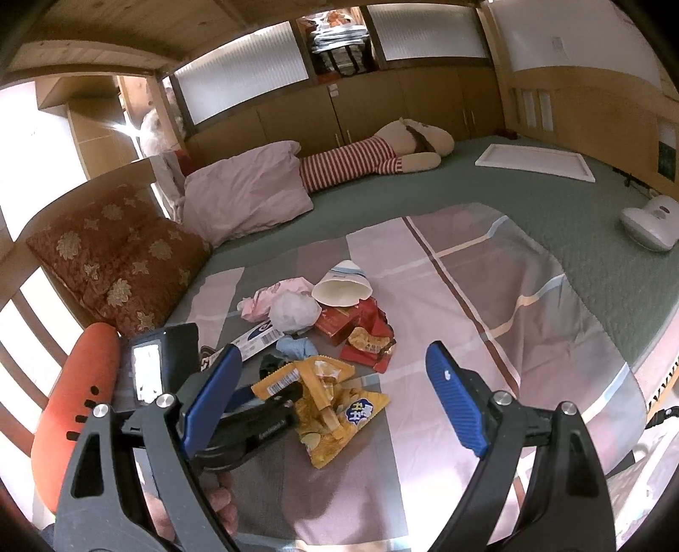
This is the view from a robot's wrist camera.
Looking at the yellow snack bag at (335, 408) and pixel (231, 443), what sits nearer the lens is pixel (231, 443).
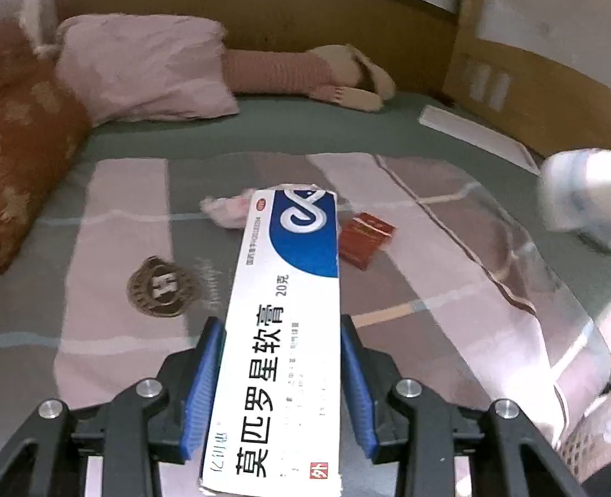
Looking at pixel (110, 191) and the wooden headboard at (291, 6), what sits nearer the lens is pixel (110, 191).
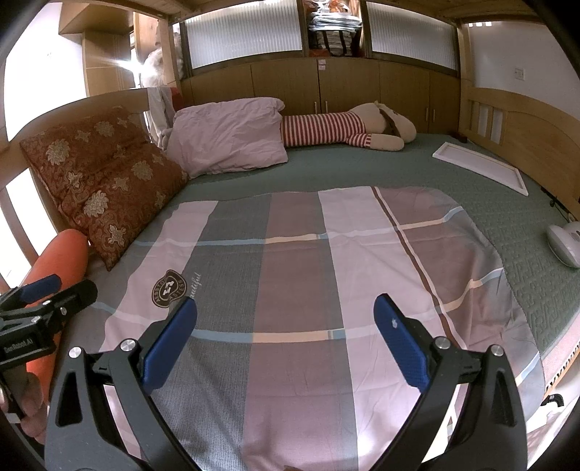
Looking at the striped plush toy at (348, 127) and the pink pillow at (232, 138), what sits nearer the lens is the pink pillow.
